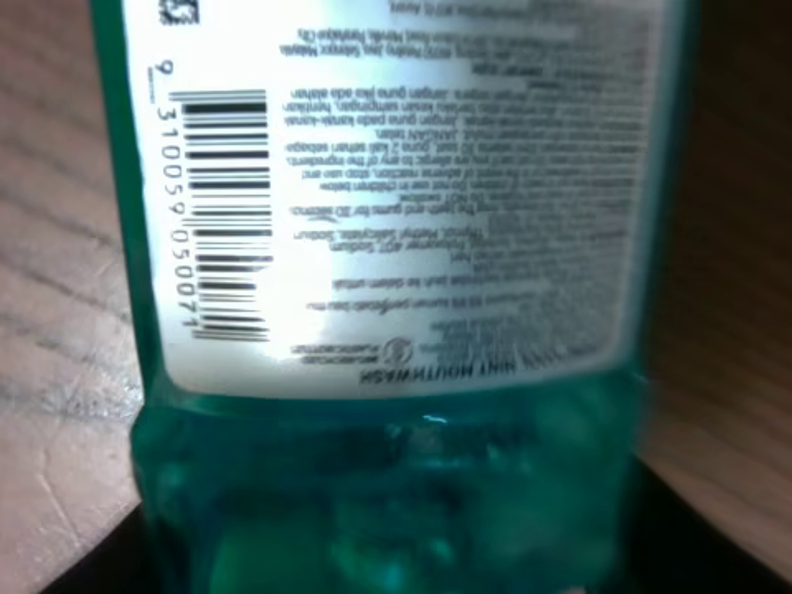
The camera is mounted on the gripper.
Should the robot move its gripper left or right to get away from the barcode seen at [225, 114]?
right

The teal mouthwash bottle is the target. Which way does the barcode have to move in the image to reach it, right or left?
right

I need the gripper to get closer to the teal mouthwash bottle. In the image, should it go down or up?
up

